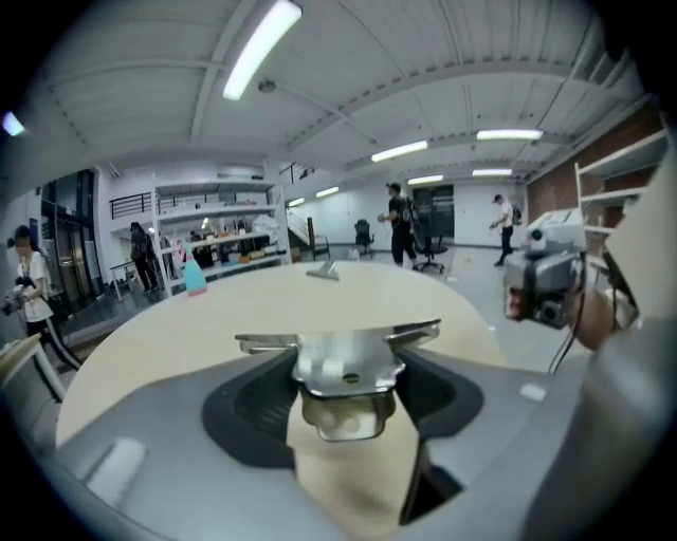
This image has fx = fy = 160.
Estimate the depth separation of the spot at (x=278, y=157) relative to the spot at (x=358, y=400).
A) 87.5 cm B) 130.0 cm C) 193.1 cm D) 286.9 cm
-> D
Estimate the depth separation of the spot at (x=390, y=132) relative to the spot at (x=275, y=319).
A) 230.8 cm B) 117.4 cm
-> A
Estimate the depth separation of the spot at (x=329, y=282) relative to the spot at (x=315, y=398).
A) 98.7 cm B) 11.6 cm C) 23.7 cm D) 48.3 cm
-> D
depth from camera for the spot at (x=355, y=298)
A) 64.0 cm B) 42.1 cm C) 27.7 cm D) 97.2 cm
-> B
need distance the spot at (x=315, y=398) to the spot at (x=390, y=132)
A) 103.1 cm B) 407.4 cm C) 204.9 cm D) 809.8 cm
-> B
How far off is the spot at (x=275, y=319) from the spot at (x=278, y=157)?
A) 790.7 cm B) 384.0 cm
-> B
